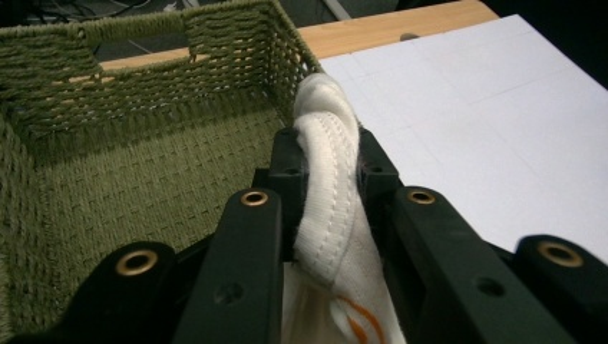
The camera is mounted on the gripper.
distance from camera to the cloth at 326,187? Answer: Approximately 9.1 cm.
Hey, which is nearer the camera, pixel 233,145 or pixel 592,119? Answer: Pixel 233,145.
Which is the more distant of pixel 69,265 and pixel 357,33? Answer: Pixel 357,33.
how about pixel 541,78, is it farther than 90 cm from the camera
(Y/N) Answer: N.
